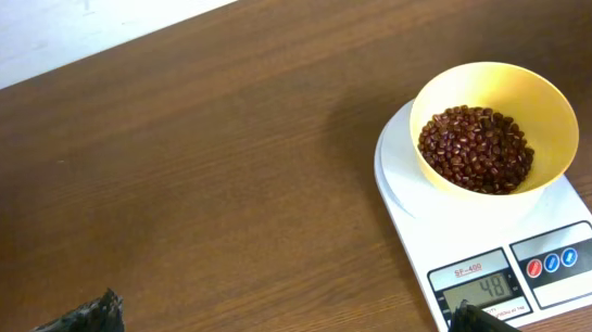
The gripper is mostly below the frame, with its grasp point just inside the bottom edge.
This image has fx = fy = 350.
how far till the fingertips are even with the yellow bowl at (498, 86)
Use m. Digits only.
0.240
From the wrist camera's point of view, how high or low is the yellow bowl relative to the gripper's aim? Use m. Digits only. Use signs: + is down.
-0.025
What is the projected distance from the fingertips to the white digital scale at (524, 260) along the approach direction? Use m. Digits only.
0.168
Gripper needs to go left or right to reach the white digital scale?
right
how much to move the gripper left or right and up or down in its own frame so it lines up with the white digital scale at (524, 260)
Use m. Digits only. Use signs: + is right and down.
(0.194, 0.105)
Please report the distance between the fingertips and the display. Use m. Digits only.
0.257
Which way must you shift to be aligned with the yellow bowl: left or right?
right
